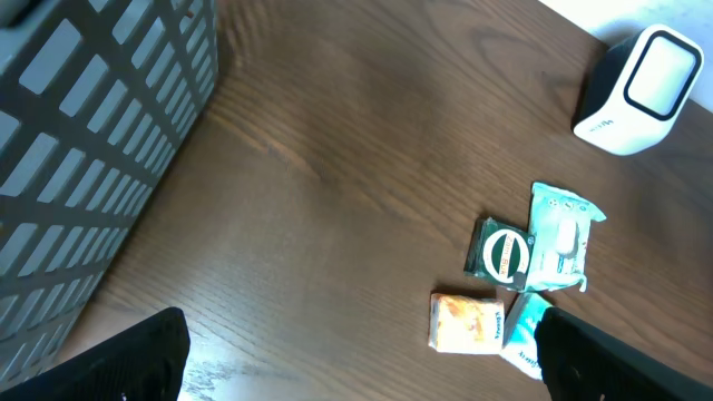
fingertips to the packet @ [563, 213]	0.391 m.
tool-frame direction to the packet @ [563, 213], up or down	Down.
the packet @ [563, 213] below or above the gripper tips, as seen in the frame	Above.
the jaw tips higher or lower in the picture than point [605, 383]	Higher.
